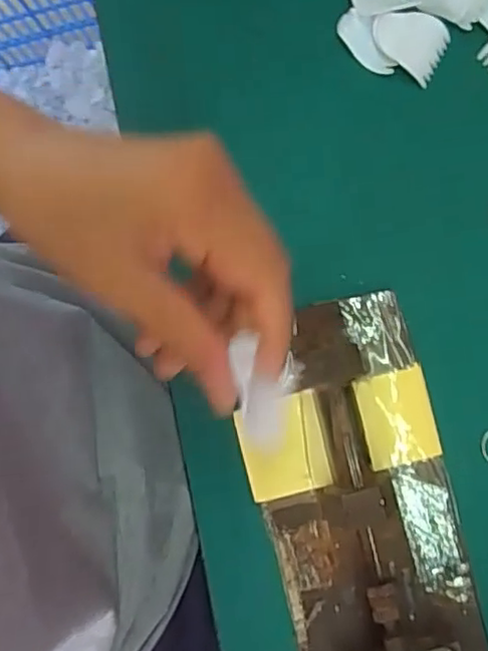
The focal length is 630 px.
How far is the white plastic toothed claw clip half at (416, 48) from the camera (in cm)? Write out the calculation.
Endpoints: (374, 17), (437, 67)
Real size ≈ 5.1 cm
Size in the image = √((437 - 374)² + (67 - 17)²) = 80 px
Depth = focal length · real size / size in the image = 630 · 5.1 / 80 = 40.2 cm
